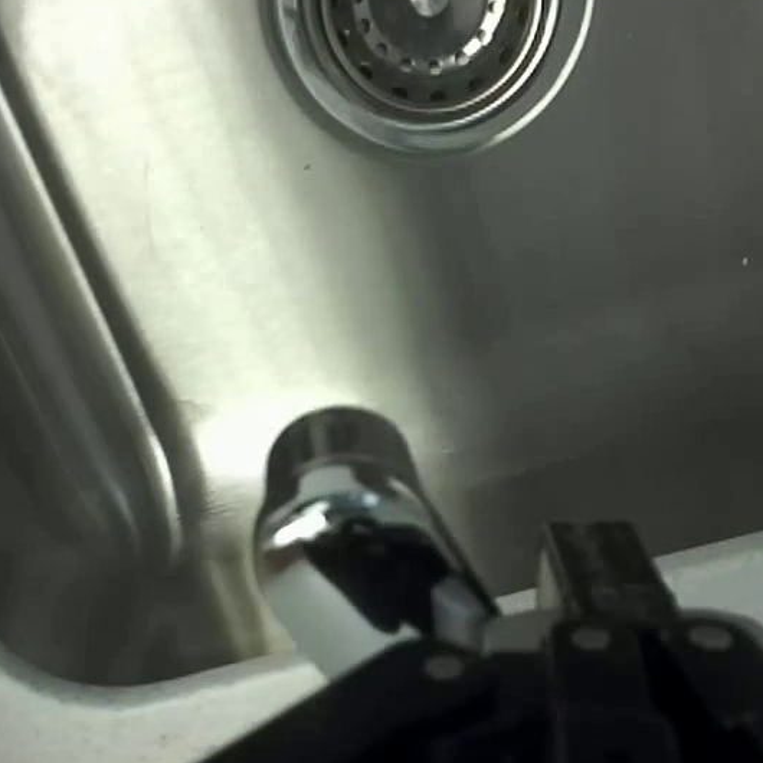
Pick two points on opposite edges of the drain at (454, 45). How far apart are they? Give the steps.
Physical span ≈ 11.2 cm
Opposite edges: (282, 45), (579, 45)
Span in the image = 579 − 282 = 297 px
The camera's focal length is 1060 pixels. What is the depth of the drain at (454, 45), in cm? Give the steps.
Depth = focal length × physical span ÷ span in the image = 1060 × 11.2 ÷ 297 = 40.0 cm
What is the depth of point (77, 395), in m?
0.422
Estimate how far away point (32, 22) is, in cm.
38.1
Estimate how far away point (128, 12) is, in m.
0.386
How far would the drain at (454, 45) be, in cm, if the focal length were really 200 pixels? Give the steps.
Depth = focal length × physical span ÷ span in the image = 200 × 11.2 ÷ 297 = 7.5 cm
